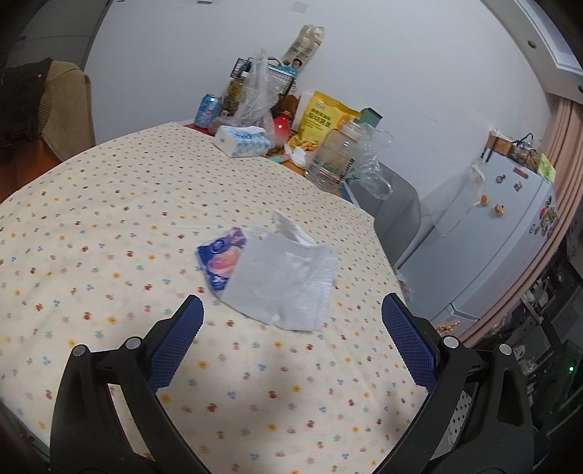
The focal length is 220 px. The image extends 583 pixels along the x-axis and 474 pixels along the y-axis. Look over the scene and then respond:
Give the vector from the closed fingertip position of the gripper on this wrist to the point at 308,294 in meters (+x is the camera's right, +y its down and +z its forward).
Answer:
(0.017, 0.024, 0.084)

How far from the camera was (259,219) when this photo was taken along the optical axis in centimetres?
36.8

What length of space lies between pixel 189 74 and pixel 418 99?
117.5cm

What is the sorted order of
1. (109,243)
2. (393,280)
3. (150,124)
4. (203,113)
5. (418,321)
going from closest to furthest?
(418,321)
(109,243)
(393,280)
(203,113)
(150,124)

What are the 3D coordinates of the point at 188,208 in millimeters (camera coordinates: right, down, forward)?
(-148, -36, 300)

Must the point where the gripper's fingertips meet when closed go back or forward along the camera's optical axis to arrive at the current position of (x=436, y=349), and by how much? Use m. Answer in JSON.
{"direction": "back", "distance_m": 0.069}

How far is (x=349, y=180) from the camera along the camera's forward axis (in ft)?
3.18

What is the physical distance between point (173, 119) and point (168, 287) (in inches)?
44.38

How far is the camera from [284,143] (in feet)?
2.58

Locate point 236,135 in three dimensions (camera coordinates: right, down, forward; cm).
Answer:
(-13.6, -24.3, 50.6)

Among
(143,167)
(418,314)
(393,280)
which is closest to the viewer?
(143,167)

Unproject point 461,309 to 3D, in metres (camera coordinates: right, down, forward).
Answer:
(0.886, 0.392, 0.873)

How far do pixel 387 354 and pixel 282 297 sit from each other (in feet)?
0.61

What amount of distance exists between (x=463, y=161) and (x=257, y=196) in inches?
50.92

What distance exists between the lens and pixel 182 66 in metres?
0.80

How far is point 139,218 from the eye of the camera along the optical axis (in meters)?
0.24

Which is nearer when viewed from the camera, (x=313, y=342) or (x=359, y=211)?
(x=313, y=342)

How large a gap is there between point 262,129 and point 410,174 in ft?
2.98

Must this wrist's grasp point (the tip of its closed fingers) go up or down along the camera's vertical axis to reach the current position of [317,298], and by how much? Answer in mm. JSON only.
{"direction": "down", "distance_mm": 30}

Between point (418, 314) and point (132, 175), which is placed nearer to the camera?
point (132, 175)

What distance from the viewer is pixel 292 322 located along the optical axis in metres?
0.22

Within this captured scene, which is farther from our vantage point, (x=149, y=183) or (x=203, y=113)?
(x=203, y=113)

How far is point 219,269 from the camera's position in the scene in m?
0.22

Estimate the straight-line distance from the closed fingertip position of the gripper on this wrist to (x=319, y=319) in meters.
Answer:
0.11

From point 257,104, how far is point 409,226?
904 millimetres

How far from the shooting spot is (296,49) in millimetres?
716

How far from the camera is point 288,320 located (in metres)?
0.22
